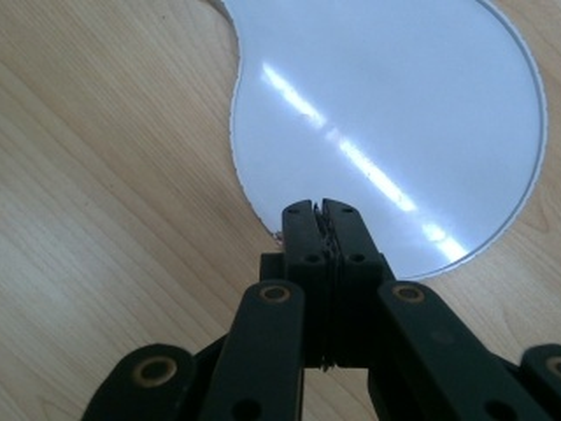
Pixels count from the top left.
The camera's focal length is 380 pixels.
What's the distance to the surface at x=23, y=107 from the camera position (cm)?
22.3 cm.
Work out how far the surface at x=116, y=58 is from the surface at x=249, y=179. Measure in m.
0.106 m.
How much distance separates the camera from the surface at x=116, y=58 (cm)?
22.0 cm.
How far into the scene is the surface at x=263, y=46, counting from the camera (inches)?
8.1 in.
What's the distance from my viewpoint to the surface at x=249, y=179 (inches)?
8.1 in.
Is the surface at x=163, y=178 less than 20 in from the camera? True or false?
True.
